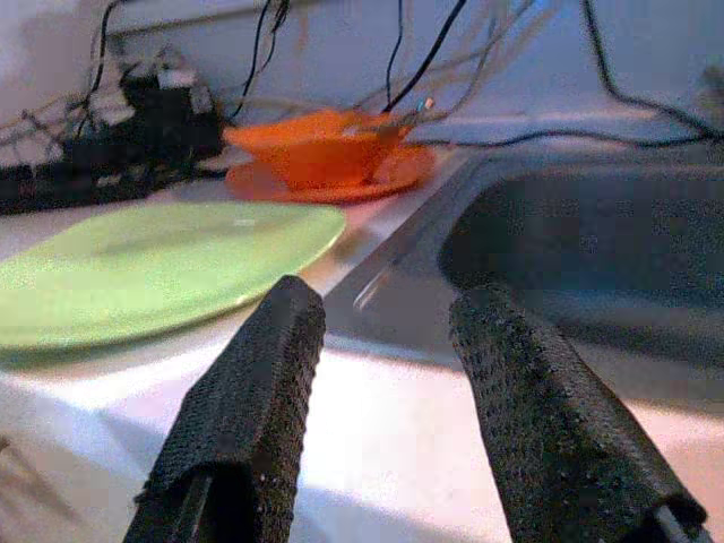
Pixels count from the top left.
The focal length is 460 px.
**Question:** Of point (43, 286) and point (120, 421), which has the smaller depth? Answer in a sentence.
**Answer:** Point (120, 421) is nearer the lens.

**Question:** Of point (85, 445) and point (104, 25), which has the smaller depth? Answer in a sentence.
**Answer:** Point (85, 445) is nearer the lens.

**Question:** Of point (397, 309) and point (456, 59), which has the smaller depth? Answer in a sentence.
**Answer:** Point (397, 309) is nearer the lens.

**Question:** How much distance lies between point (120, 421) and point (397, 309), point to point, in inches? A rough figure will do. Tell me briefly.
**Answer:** Estimated: 5 in.

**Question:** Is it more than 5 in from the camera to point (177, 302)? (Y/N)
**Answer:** Y

